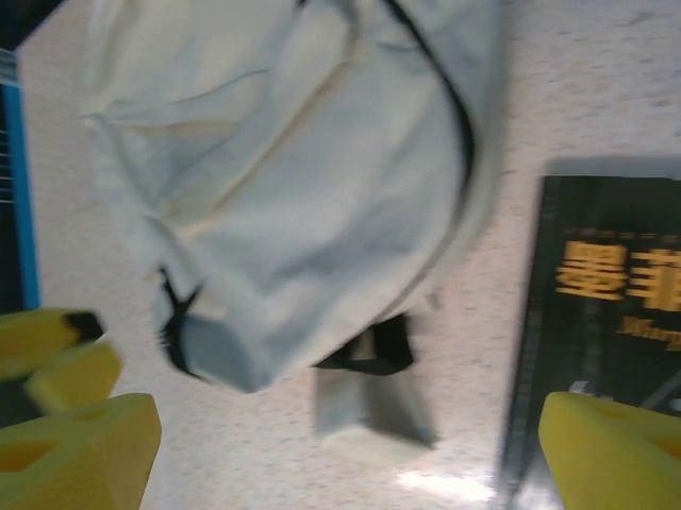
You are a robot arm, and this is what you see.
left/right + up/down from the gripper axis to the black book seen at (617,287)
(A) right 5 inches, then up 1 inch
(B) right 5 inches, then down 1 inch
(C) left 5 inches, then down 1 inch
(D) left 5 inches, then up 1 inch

B

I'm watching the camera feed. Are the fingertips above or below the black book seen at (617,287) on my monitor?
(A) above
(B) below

B

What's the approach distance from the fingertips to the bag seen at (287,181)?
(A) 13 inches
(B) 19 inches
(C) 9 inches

C

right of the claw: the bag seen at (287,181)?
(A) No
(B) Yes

A

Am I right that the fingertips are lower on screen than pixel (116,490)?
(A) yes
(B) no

B

